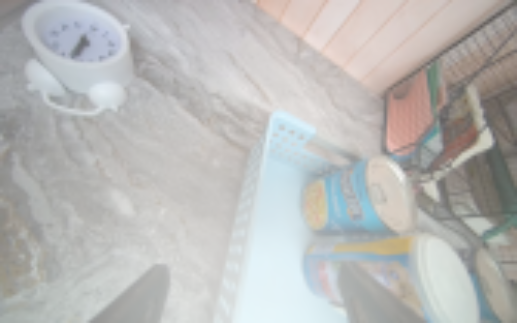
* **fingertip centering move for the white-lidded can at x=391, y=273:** Right: 0.11 m, down: 0.06 m.
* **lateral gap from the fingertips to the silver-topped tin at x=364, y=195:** Right: 0.11 m.
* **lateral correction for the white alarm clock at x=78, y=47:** Left: 0.19 m.
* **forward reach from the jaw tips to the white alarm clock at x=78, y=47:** 0.16 m.
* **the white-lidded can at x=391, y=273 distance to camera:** 0.15 m.
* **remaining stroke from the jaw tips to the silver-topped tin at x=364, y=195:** 0.09 m.
